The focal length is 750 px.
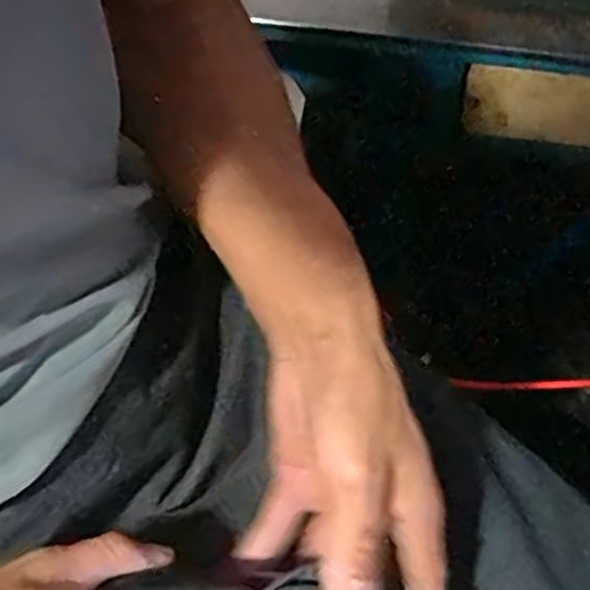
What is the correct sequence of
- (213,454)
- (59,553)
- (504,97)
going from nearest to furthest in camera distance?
(59,553), (213,454), (504,97)

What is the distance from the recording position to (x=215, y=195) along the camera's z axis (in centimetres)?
40.7

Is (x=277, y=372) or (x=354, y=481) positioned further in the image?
(x=277, y=372)

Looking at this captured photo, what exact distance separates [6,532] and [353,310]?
0.673 feet

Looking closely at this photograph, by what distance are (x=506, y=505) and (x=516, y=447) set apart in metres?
0.06

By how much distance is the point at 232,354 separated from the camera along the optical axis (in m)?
0.48

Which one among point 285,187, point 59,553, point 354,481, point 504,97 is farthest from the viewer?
point 504,97

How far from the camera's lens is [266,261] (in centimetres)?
38.6

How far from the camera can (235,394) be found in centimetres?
47.4

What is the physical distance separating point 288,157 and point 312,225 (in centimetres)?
4.4

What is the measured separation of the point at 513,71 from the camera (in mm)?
830

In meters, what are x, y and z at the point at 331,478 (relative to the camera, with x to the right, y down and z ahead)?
(0.017, 0.082, 0.329)

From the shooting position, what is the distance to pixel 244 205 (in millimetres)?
400

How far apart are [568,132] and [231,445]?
0.63m

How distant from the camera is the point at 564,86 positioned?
83.5cm

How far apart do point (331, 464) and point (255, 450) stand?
146mm

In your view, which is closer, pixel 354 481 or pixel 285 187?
pixel 354 481

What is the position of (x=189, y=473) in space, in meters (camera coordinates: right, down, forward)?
(-0.063, 0.110, 0.461)

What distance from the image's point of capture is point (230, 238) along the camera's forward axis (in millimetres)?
401

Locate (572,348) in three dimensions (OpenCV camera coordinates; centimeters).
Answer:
(40.7, 7.8, 105.5)

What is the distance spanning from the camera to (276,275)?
0.38 meters

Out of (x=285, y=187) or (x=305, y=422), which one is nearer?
(x=305, y=422)

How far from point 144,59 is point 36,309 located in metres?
0.15
